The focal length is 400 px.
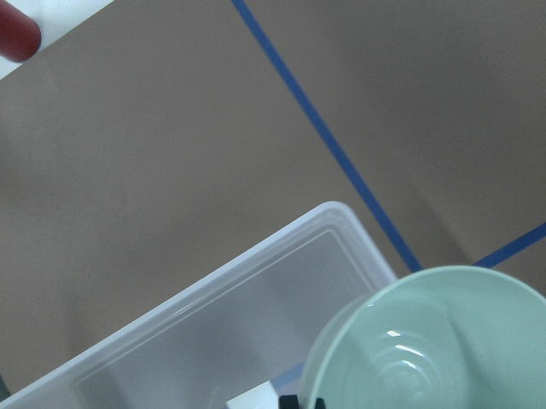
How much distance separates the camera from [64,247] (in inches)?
15.21

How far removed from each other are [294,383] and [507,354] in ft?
0.65

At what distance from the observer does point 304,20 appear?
0.37 metres

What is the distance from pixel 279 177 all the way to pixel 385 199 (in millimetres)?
96

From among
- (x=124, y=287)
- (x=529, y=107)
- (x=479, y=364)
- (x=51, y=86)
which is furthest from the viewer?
(x=51, y=86)

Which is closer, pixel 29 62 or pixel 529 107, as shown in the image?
pixel 529 107

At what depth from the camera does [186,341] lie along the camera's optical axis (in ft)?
1.19

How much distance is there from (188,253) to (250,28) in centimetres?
22.0

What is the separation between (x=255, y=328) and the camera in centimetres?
35.5

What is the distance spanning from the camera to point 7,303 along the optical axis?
0.39 meters

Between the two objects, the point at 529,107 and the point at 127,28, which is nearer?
the point at 529,107

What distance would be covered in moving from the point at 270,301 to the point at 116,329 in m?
0.15

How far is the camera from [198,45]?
38.1cm

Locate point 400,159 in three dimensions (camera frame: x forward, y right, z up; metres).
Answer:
(0.347, 0.111, 0.041)

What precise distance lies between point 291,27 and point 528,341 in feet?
1.02

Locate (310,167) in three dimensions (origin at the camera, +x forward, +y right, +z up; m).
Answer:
(0.358, 0.033, 0.036)

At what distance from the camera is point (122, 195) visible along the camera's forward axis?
0.38 meters

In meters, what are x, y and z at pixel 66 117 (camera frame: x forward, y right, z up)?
(0.396, -0.207, 0.090)

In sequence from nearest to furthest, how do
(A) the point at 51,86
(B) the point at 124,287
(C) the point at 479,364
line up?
(C) the point at 479,364 < (B) the point at 124,287 < (A) the point at 51,86

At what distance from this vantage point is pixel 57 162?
0.39 m

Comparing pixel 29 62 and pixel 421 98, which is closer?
pixel 421 98

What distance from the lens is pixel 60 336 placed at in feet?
1.25

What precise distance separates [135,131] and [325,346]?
298 millimetres
